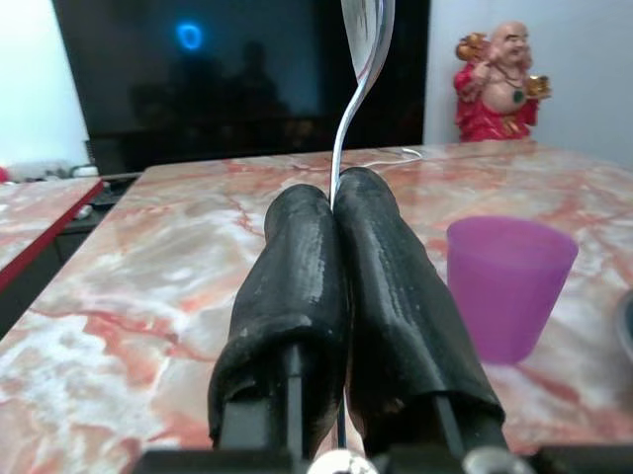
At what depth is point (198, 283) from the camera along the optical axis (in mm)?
380

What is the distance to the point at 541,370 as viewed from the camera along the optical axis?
0.258m

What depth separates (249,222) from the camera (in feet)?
1.708

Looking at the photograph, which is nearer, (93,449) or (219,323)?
(93,449)

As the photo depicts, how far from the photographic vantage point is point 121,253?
1.479 ft

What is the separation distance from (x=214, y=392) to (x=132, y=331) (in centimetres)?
27.9

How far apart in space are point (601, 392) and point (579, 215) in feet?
1.087

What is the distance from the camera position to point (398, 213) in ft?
0.272

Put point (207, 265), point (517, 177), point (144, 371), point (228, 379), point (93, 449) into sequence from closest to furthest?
point (228, 379) → point (93, 449) → point (144, 371) → point (207, 265) → point (517, 177)

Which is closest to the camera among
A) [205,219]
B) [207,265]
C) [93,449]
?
[93,449]

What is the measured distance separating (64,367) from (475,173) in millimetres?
656

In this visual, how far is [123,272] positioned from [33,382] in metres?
0.155

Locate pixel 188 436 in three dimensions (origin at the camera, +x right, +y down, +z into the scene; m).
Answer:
(-0.071, 0.114, 0.222)

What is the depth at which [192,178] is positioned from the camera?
755 mm

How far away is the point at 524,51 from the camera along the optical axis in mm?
1303

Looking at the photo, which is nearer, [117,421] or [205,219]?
[117,421]

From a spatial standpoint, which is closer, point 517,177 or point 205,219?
point 205,219

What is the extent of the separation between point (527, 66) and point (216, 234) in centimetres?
133.6

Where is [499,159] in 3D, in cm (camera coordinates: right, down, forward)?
(37.3, -15.2, 79.5)

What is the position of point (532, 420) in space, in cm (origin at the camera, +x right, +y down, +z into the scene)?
(12.3, 10.5, 22.3)

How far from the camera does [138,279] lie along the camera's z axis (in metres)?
0.392

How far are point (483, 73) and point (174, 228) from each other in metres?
1.160

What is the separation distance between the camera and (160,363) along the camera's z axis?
278mm
